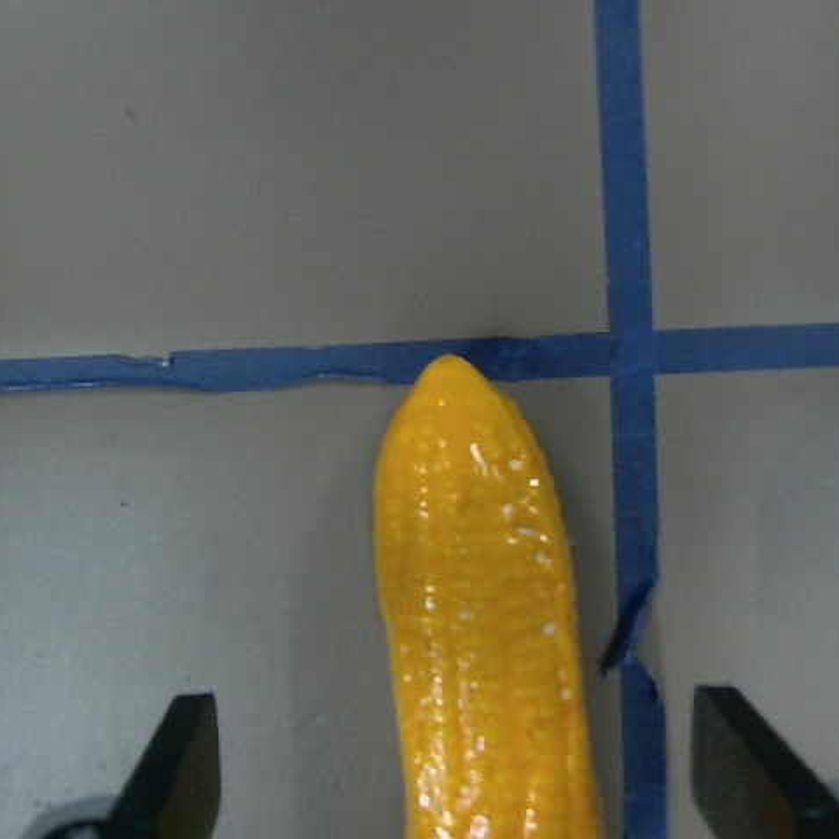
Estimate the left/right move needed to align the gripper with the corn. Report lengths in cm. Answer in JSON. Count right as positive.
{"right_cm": 0.4}

